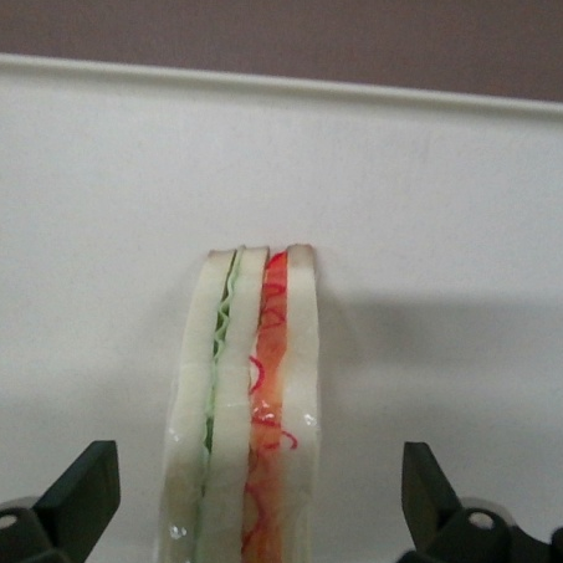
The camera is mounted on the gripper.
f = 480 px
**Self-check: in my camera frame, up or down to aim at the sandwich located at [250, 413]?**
Up.

